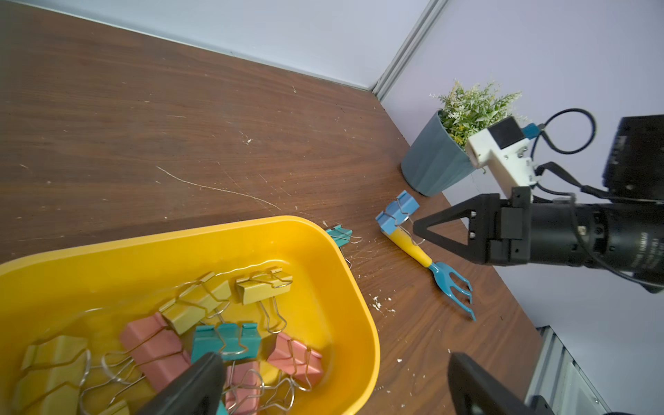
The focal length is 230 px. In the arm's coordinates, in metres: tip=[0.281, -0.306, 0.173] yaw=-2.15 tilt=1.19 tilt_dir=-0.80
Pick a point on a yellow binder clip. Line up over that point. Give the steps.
Yellow binder clip: pixel (58, 374)
Where the gripper would land: (251, 387)
Offset right in the image ≈ -0.122 m
Offset up in the image ≈ 0.002 m
Image right, in the arm's axes = (cos(yaw), sin(yaw)) = (cos(-2.15), sin(-2.15)) = (-0.547, -0.837)
Image up, in the arm's axes = (-sin(yaw), cos(yaw)) = (0.837, -0.547)
Move = offset right · image right + offset up · image up = -0.122 · (-0.547, -0.837) + 0.002 · (0.837, -0.547) = (0.068, 0.101) m
New position = tip + move = (0.281, -0.306) + (0.068, 0.101) = (0.349, -0.205) m
Distance to move = √(0.068² + 0.101²) = 0.122 m
Lined up before moving (within 0.02 m)? 0.122 ≥ 0.02, so no
